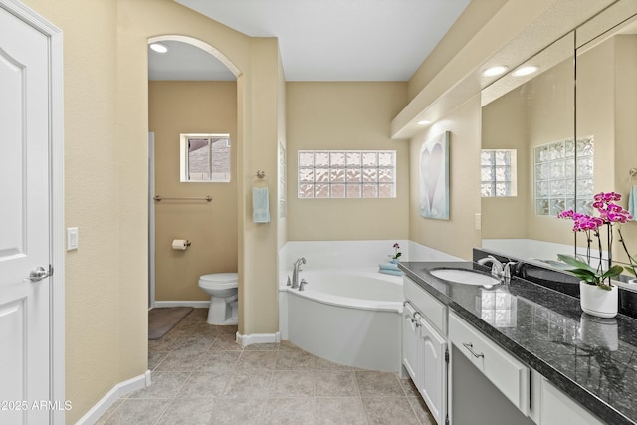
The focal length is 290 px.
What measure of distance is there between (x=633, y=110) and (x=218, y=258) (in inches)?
140

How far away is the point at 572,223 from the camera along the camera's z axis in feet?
4.55

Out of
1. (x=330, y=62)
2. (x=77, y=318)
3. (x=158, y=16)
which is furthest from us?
(x=330, y=62)

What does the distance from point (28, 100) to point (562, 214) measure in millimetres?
2493

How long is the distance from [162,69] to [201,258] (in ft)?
7.17

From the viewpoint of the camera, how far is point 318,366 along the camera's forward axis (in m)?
2.27

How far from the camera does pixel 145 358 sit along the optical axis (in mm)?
2023

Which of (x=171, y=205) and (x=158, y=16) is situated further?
(x=171, y=205)

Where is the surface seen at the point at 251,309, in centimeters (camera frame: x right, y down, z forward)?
(-60, 87, 261)

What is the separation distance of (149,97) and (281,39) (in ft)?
6.25

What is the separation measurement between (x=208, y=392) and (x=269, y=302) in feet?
2.76

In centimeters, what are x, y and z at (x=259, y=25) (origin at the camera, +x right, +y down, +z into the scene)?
(-49, -155, 241)

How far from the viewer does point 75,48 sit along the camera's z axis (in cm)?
156

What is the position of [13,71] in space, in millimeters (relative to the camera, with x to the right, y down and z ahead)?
(-1308, -606, 1247)

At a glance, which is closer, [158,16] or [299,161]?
[158,16]

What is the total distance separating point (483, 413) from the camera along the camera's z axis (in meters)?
1.39

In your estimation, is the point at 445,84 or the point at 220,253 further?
the point at 220,253

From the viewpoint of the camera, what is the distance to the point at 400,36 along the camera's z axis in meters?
2.55

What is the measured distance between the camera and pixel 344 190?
3.53 meters

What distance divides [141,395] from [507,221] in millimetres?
2612

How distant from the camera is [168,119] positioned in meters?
3.50

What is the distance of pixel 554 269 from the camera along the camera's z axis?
146cm

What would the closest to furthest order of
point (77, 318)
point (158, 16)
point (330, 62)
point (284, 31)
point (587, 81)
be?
point (587, 81)
point (77, 318)
point (158, 16)
point (284, 31)
point (330, 62)
